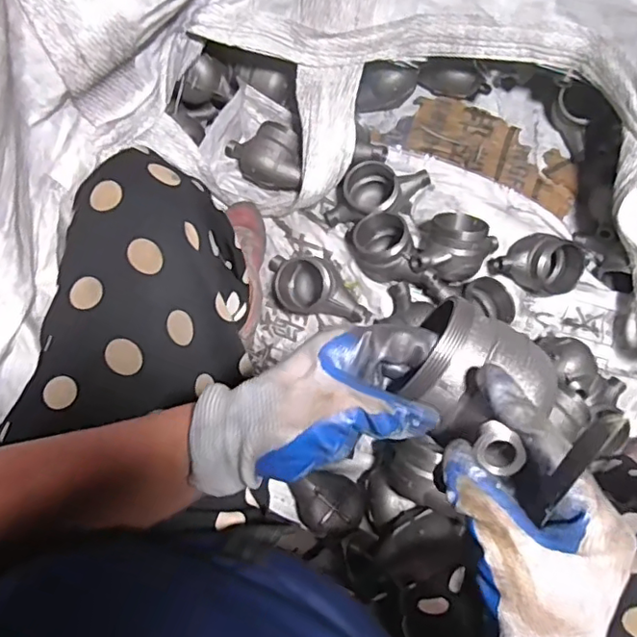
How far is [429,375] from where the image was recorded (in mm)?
315

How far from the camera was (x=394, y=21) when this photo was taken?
0.792 meters

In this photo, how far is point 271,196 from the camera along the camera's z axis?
907 mm

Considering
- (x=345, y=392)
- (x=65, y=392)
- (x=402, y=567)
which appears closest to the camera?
(x=345, y=392)

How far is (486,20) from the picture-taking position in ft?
2.560

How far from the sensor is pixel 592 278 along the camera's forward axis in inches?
34.66

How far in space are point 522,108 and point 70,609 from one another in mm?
976

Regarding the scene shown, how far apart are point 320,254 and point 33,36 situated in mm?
460

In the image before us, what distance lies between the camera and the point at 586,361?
0.750m

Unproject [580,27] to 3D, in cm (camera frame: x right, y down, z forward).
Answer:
(36.2, -40.2, 79.2)

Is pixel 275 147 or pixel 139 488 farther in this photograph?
pixel 275 147

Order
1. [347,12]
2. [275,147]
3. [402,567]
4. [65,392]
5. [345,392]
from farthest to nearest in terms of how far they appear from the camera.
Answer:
[275,147] > [347,12] > [402,567] > [65,392] > [345,392]

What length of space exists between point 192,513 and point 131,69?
614 millimetres

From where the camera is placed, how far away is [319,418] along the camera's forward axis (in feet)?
0.951

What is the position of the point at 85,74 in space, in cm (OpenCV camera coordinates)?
(-28.4, -29.7, 69.8)

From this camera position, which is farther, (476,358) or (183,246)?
(183,246)

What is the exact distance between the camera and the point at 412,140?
3.072 feet

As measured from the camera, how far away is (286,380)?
0.300m

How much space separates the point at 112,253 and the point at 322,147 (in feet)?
1.581

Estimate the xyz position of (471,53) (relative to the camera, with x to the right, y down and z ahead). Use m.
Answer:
(0.216, -0.373, 0.806)

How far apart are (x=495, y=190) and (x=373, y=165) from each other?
21.1 centimetres

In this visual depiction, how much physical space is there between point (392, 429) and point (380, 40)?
26.59 inches

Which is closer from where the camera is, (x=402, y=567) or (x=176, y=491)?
(x=176, y=491)
